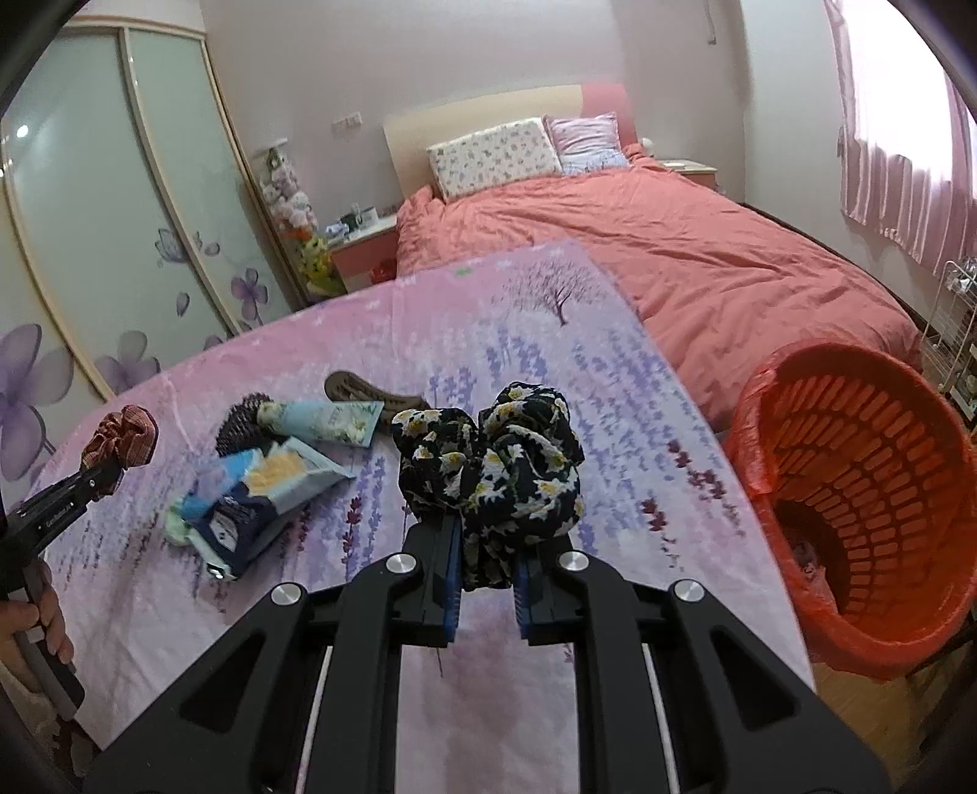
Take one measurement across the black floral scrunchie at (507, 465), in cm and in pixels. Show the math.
True size ≈ 4.7 cm
Edge pixels: (414, 515), (579, 474)
Size in pixels = √((579 - 414)² + (515 - 474)²) = 170 px
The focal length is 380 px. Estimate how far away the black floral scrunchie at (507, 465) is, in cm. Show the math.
Depth = focal length · true size / size in pixels = 380 · 4.7 / 170 = 10.5 cm
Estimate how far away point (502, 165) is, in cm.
169.8
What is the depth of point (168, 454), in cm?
30.5
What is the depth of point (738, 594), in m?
0.129
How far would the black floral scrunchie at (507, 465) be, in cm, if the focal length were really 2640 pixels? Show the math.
Depth = focal length · true size / size in pixels = 2640 · 4.7 / 170 = 73.0 cm
